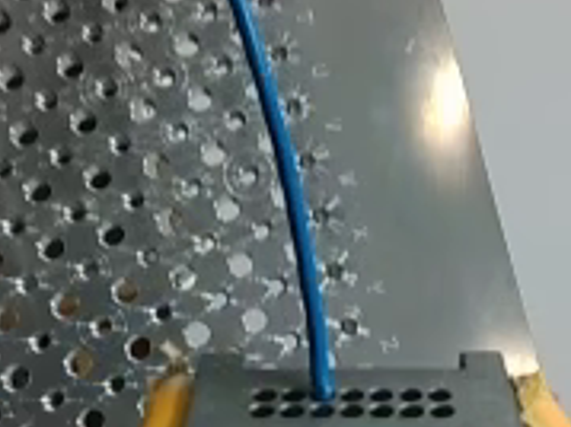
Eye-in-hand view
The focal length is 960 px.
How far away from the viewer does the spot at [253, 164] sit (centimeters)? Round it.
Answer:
roughly 33 centimeters
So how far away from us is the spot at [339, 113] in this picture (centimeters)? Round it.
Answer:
roughly 34 centimeters
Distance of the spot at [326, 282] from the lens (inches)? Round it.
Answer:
roughly 13 inches
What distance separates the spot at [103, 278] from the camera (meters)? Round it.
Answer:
roughly 0.32 meters
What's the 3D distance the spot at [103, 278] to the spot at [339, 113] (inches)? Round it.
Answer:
roughly 4 inches
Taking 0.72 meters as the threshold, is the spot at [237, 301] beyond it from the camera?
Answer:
nope
